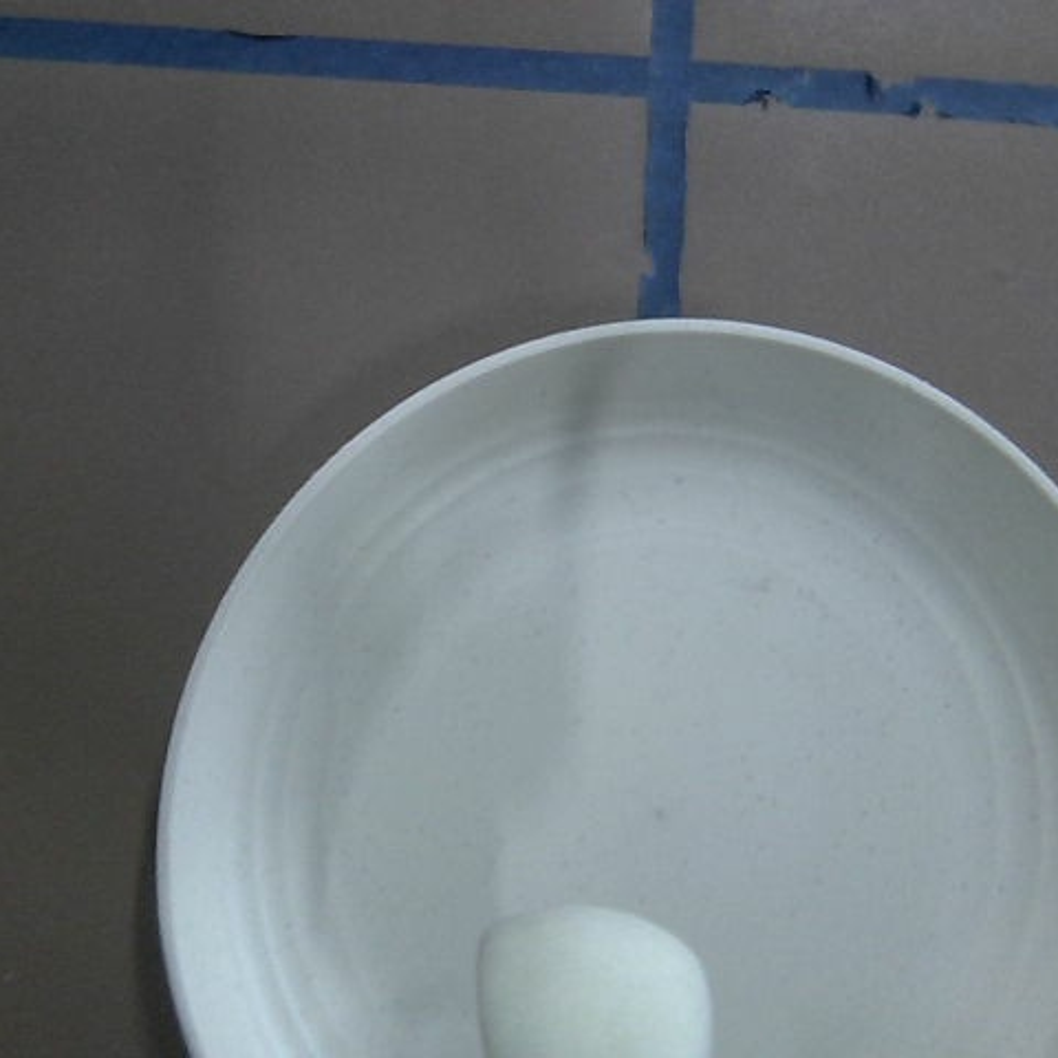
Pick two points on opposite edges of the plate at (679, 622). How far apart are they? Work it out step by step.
Physical size: about 12.9 cm
Edges: (676, 320), (676, 931)
Apparent size = 931 - 320 = 611 px
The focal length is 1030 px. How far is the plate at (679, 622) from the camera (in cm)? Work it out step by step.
Distance = focal length * physical size / apparent size = 1030 * 12.9 / 611 = 21.7 cm
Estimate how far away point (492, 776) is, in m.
0.222
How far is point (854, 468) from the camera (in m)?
0.222
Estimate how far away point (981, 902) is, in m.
0.221
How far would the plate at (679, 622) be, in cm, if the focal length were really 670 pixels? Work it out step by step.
Distance = focal length * physical size / apparent size = 670 * 12.9 / 611 = 14.1 cm
